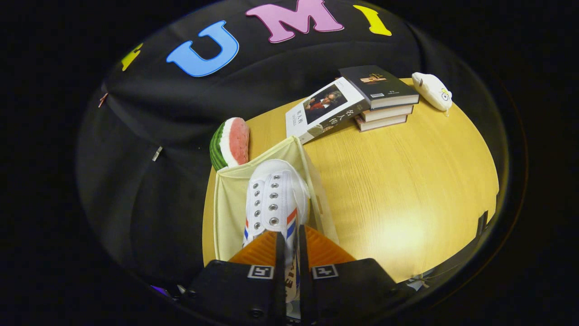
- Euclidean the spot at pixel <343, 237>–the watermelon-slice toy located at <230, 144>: 46.5 centimetres
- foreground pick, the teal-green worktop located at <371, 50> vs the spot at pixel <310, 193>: Not in frame
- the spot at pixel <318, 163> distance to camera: 42.1 centimetres
